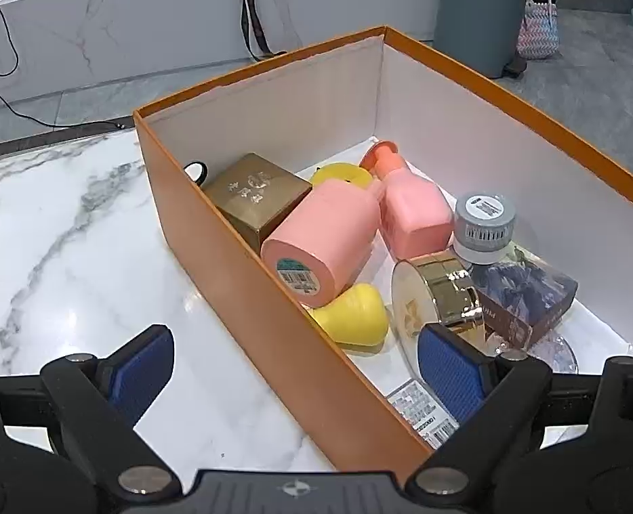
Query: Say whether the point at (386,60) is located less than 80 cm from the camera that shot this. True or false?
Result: true
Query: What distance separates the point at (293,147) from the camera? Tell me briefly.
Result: About 39.0 cm from the camera.
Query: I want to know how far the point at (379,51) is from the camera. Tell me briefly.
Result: 37.7 cm from the camera.
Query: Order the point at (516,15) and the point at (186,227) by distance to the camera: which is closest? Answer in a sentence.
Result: The point at (186,227) is closer to the camera.
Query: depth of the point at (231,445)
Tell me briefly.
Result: Somewhere near 27.3 cm.
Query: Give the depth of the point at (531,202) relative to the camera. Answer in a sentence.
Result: I'd say 33.3 cm.
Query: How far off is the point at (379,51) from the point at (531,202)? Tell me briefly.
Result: About 16.7 cm.
